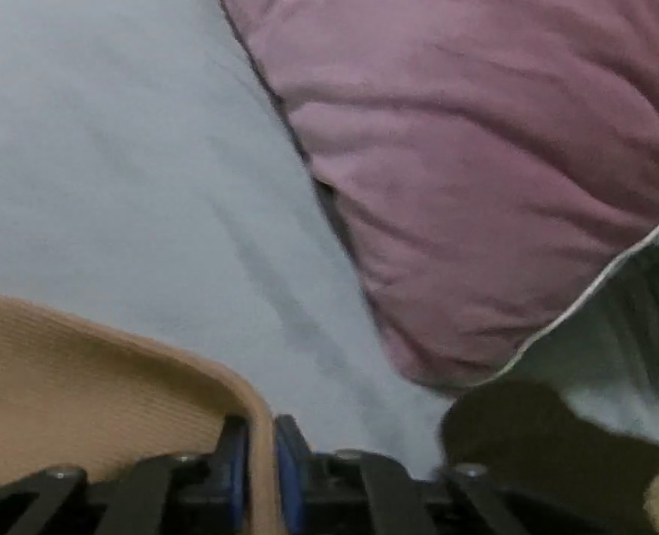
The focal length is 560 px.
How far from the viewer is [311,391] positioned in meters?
0.247

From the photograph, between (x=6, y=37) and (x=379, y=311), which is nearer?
(x=379, y=311)

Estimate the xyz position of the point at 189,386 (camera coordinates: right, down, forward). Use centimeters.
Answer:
(-3.9, 3.3, 15.0)

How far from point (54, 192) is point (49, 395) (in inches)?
6.64

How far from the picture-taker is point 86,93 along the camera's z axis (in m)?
0.359

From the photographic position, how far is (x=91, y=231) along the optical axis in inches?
10.67

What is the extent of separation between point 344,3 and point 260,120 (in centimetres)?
10.8

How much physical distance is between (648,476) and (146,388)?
0.171m

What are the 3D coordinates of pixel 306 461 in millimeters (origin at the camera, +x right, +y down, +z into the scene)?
(-4, 39, 107)

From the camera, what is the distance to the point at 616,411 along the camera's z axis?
29.7 centimetres

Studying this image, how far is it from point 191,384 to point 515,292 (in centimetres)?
15.4

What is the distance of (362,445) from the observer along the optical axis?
0.236 m

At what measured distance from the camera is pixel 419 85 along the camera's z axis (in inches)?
10.36

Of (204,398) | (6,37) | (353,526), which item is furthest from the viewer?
(6,37)

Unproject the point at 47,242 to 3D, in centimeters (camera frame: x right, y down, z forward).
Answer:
(-14.1, -1.4, 25.7)

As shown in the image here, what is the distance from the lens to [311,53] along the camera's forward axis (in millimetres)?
349

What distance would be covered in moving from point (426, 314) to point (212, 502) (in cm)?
18.5

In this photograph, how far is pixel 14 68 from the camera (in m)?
0.359

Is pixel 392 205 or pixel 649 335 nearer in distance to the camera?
pixel 392 205

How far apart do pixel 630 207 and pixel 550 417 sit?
0.341ft

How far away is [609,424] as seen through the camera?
0.947 feet

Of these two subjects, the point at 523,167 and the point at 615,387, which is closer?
the point at 523,167

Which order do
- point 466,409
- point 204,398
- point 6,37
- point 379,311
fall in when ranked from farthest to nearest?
point 6,37, point 379,311, point 466,409, point 204,398
